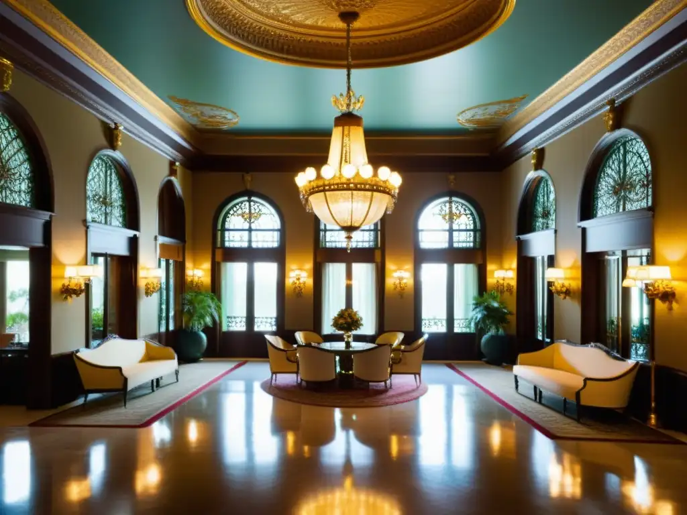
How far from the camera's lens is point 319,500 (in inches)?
176

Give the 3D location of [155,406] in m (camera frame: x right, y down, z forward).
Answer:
(-2.83, 2.25, 7.79)

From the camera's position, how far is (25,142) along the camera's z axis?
23.7 feet

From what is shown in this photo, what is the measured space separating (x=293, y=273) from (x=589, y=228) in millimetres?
6931

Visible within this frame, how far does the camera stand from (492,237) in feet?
42.7

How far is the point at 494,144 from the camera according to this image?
508 inches

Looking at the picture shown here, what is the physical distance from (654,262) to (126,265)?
29.5 feet

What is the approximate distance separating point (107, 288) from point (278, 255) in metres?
4.53

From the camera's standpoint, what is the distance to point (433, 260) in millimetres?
13000

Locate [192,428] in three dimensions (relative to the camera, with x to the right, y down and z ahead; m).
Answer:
(-1.95, 2.20, 6.67)

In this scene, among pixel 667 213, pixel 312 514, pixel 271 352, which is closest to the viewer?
pixel 312 514

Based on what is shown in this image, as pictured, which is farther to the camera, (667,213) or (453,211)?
(453,211)

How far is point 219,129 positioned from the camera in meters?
12.2

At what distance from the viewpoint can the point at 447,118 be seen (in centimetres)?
1131

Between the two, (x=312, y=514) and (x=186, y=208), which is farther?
(x=186, y=208)

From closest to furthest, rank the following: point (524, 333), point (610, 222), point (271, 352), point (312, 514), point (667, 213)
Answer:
point (312, 514) → point (667, 213) → point (610, 222) → point (271, 352) → point (524, 333)

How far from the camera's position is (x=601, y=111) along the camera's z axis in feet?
27.2

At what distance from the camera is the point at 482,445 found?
236 inches

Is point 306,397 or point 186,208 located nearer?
point 306,397

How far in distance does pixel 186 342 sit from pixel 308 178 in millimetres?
6568

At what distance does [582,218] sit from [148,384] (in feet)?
27.1

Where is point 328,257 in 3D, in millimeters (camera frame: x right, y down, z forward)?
(-380, 8, 13023)

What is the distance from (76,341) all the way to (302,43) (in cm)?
582
